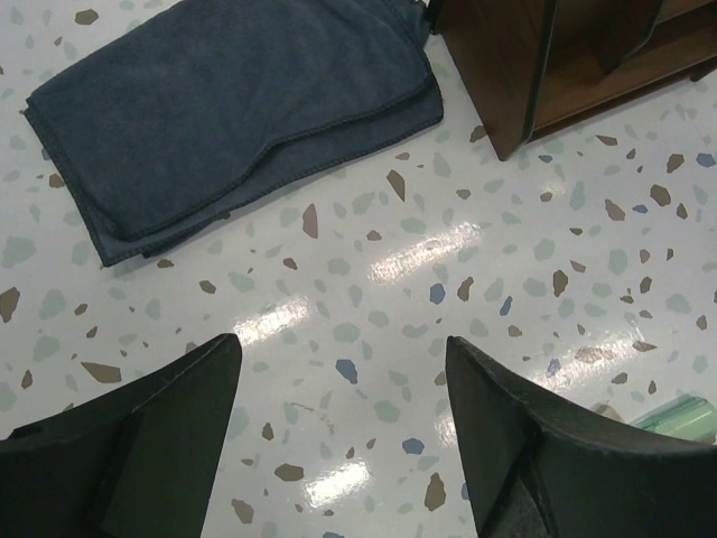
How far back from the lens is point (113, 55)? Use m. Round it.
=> 0.34 m
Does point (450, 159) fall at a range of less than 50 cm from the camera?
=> yes
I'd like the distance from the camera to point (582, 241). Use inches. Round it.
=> 13 in
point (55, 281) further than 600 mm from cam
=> no
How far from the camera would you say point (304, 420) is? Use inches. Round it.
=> 13 in
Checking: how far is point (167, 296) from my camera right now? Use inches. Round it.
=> 13 in
